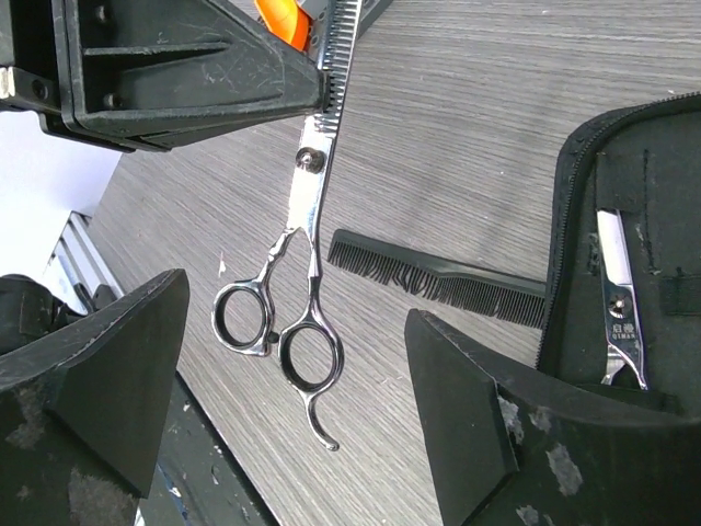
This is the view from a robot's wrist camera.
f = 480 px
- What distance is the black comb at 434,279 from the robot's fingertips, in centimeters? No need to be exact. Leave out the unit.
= 14
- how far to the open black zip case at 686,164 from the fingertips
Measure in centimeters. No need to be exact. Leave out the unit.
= 18
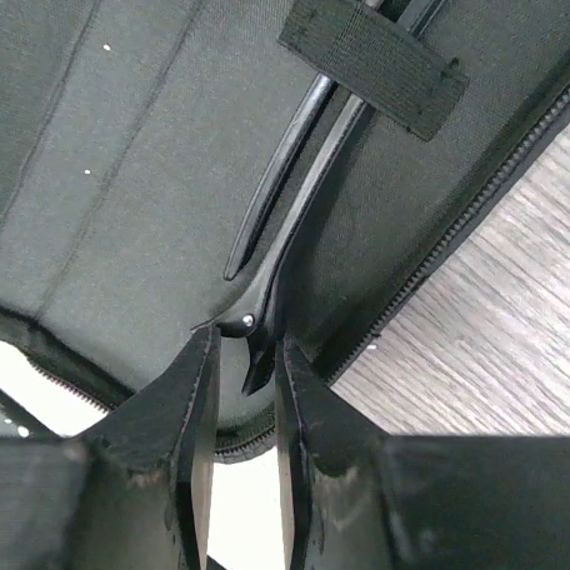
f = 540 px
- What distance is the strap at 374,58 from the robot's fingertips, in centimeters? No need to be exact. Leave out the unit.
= 8
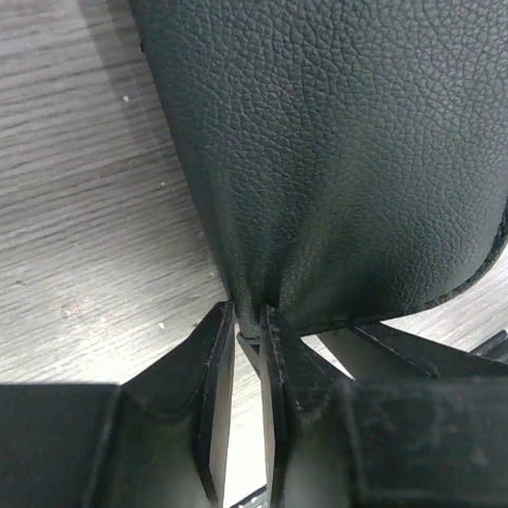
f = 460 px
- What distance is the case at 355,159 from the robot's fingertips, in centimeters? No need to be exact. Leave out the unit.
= 6
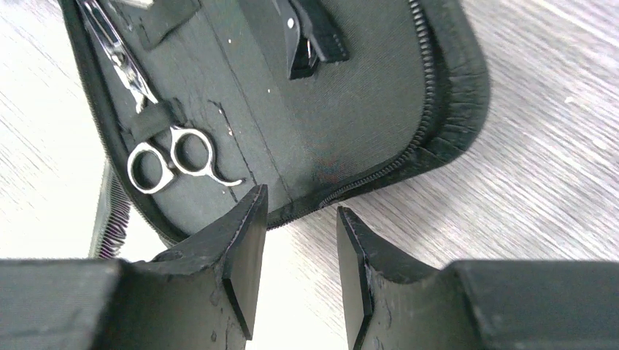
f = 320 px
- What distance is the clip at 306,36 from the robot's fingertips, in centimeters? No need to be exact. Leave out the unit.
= 8
